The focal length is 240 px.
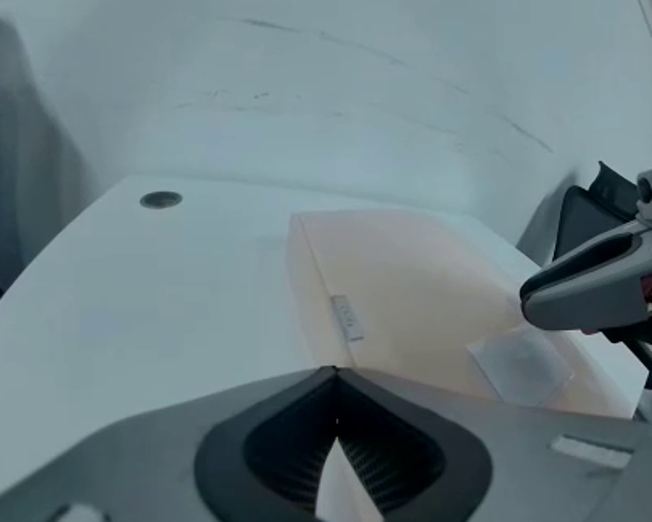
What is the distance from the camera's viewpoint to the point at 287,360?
0.666 feet

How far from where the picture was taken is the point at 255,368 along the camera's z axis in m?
0.190

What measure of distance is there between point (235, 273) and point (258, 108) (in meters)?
0.348

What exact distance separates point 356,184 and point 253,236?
322 millimetres

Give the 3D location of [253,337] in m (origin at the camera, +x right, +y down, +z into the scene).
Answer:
(-0.066, 0.070, 0.213)

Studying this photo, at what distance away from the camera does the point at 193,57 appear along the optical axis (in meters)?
0.335

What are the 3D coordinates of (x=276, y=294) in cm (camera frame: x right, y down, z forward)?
(-5.5, 3.6, 26.3)

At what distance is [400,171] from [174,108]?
52.1 cm

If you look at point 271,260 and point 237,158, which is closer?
point 271,260

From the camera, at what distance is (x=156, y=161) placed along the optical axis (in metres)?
0.427

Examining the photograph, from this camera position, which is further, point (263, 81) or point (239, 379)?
point (263, 81)

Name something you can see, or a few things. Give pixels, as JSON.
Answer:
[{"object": "folder", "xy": [419, 289]}]

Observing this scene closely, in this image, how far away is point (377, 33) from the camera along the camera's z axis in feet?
1.221

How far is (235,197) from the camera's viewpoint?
42.7cm

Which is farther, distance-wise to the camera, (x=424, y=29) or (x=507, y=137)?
(x=507, y=137)

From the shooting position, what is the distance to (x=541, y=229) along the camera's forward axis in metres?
0.881

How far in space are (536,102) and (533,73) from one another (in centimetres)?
9.6

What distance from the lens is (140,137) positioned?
390 mm
